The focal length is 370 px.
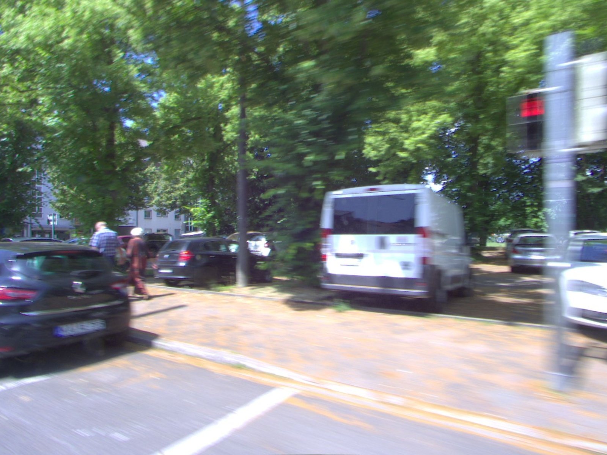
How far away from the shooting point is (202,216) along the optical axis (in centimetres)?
2664

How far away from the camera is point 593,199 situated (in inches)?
1296

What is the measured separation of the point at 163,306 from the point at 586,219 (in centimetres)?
3319

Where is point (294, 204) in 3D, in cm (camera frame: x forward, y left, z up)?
(857, 20, 50)

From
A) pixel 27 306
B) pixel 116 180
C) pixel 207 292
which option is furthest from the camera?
pixel 116 180

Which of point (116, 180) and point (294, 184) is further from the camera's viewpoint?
point (116, 180)

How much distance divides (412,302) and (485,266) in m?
10.6

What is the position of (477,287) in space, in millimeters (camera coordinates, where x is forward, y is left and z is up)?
(10619, -5052, -1672)

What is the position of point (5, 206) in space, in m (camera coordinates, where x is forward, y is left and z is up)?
(17.15, 13.41, 0.92)

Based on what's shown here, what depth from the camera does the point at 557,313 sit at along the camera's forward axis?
6959mm

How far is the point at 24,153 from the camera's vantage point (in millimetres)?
17981

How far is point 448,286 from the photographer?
7.40 metres

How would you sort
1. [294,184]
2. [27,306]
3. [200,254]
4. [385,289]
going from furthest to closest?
1. [200,254]
2. [294,184]
3. [385,289]
4. [27,306]

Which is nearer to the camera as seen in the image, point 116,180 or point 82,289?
point 82,289

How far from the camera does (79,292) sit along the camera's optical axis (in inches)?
177

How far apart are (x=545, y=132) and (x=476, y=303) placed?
222 inches

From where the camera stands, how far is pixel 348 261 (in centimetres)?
681

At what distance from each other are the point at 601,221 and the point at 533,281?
26.6 metres

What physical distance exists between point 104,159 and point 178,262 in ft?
18.0

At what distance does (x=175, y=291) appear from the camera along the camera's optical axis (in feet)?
31.4

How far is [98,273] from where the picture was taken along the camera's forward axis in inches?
190

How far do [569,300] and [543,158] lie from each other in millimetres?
1313

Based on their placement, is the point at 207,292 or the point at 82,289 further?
the point at 207,292
